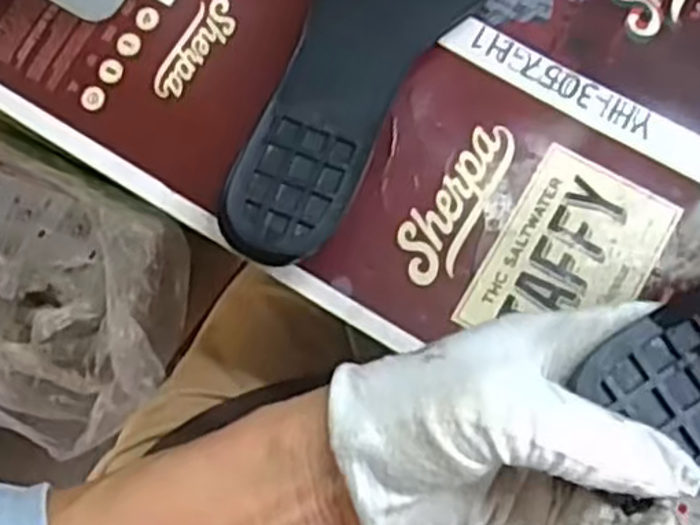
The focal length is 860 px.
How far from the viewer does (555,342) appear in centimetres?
29.0

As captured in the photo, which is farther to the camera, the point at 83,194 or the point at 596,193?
the point at 83,194

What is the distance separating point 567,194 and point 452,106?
7.4 centimetres

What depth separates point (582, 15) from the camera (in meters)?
0.443

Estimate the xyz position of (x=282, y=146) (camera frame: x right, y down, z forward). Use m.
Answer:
(-0.031, -0.054, 0.396)

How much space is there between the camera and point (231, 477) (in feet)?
0.969

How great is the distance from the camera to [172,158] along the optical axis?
0.443 metres

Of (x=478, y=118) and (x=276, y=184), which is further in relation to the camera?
(x=478, y=118)

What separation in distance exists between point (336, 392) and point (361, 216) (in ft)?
0.533

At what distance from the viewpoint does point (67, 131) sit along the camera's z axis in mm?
450

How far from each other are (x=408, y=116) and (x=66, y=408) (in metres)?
0.753

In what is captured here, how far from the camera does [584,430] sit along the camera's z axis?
25.9 cm

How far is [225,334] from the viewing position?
0.589 m

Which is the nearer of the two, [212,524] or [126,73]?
[212,524]

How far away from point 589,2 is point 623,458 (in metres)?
0.274

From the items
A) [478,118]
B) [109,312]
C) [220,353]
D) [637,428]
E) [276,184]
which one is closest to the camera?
[637,428]

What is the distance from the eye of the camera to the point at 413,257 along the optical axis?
1.399 ft

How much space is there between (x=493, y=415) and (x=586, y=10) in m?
0.272

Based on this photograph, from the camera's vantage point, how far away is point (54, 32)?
45.0cm

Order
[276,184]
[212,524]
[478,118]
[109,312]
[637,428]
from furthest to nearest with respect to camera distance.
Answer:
1. [109,312]
2. [478,118]
3. [276,184]
4. [212,524]
5. [637,428]

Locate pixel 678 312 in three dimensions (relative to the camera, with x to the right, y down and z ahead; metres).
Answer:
(0.116, 0.018, 0.299)

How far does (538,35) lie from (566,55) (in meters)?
0.018

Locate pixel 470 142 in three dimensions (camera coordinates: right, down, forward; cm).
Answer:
(6.1, -6.1, 43.2)
